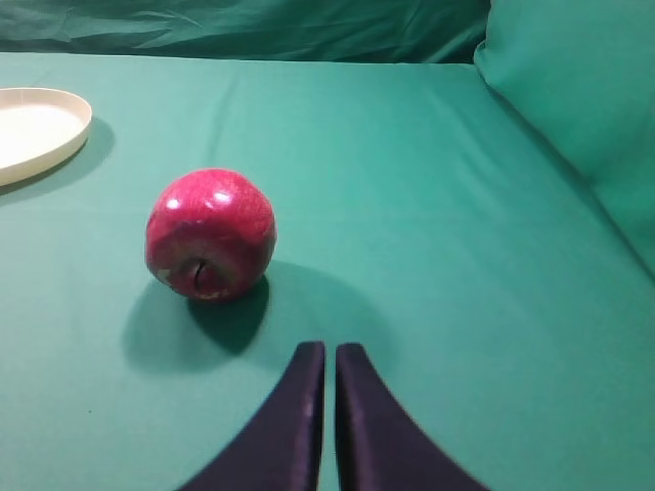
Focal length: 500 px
### Which is farther from the spot the photo was taken from, the surface at 481,101 or the apple near 212,233?
[A] the surface at 481,101 [B] the apple near 212,233
A

### Depth comparison between the surface at 530,25 and the surface at 260,344: which is farther?
[A] the surface at 530,25 [B] the surface at 260,344
A

### What's the 3D distance the apple near 212,233 to the surface at 582,127?
[A] 170 millimeters [B] 91 millimeters [C] 317 millimeters
C

### Depth-wise, how much farther is the surface at 582,127 than the surface at 560,330?
[A] 110 millimeters [B] 193 millimeters [C] 63 millimeters
A

### Is the surface at 236,275 nearer than 200 millimeters to the camera or not?
[A] Yes [B] No
B

### Depth reading at the surface at 358,295?
[A] 186 millimeters [B] 570 millimeters [C] 326 millimeters
C

### Any idea how far the surface at 236,275 is from the surface at 560,330?
[A] 100 millimeters [B] 379 millimeters [C] 737 millimeters [D] 195 millimeters
D

